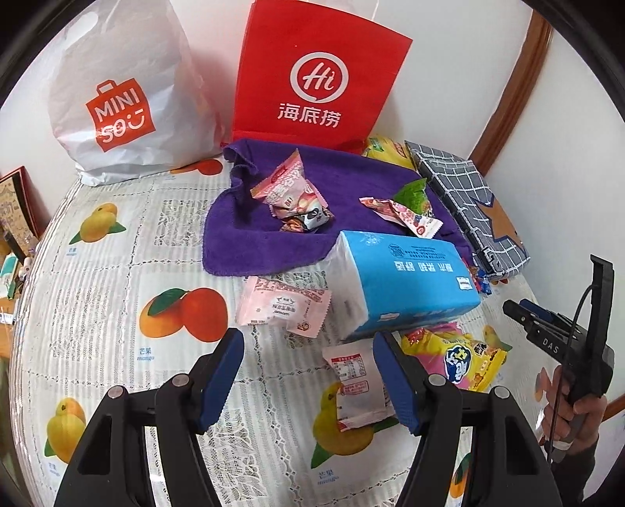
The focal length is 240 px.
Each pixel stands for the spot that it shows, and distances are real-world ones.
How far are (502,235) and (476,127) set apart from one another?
361 millimetres

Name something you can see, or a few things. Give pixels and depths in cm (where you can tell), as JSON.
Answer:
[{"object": "white shopping bag", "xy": [121, 98]}, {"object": "white packet", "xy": [358, 386], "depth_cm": 16.8}, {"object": "pink flat packet", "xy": [281, 304], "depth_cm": 19.6}, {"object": "purple towel", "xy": [274, 242], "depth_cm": 21.4}, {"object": "blue tissue pack", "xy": [406, 281], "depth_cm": 19.3}, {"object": "red paper bag", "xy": [316, 78], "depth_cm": 25.9}]

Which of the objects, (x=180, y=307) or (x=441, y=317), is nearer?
(x=180, y=307)

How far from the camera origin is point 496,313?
11.45 inches

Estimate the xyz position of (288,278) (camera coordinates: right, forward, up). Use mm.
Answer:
(-20, 237, -8)

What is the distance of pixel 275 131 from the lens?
12.79 inches

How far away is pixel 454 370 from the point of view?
14.9cm

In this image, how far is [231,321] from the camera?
197 millimetres

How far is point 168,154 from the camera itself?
0.27 m

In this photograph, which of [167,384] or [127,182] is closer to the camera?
[167,384]

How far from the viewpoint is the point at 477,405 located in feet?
0.20

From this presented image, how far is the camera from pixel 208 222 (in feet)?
0.70

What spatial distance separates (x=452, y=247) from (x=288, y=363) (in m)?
0.22

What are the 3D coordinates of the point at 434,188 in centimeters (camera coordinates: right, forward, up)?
(24.2, 39.8, 15.8)

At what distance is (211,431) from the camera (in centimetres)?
13.9

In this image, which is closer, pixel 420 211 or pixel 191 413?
pixel 191 413

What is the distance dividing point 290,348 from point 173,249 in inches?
6.13

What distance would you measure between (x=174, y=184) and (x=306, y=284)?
0.23 metres
